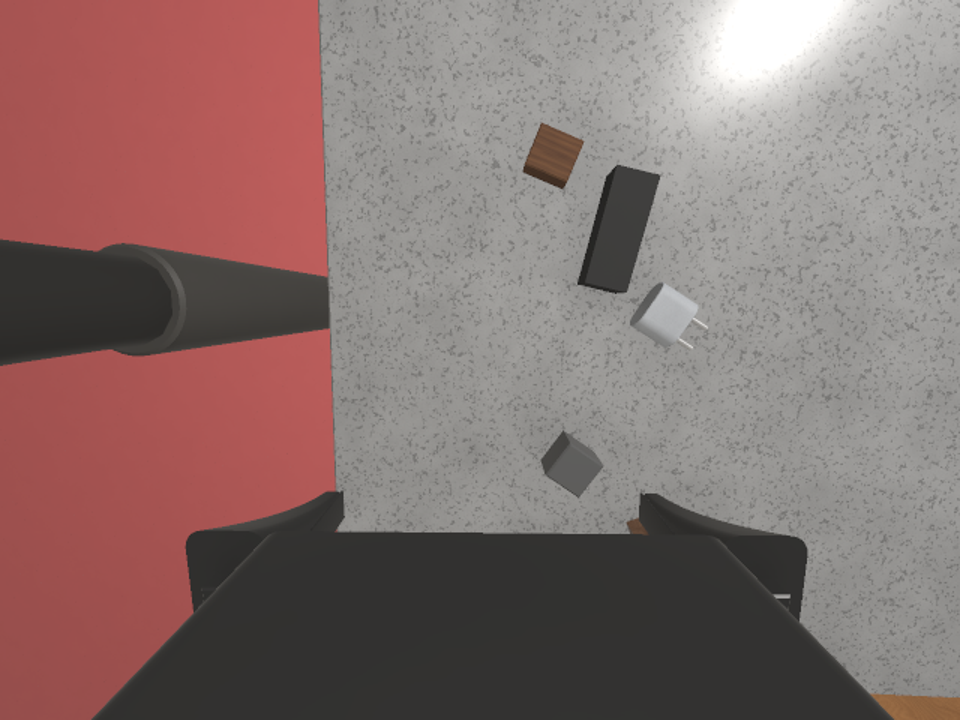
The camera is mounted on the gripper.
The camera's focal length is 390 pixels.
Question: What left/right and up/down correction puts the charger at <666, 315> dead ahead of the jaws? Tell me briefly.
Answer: I'd say 13.4 cm to the right and 6.1 cm up.

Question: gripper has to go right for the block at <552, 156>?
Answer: Yes.

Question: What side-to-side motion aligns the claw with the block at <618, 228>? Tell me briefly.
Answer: Approximately 9.4 cm to the right.

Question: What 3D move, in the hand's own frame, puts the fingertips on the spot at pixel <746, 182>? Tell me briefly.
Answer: 19.8 cm to the right, 16.3 cm up and 19.6 cm forward to get there.

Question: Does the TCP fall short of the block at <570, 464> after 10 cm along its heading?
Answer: Yes.

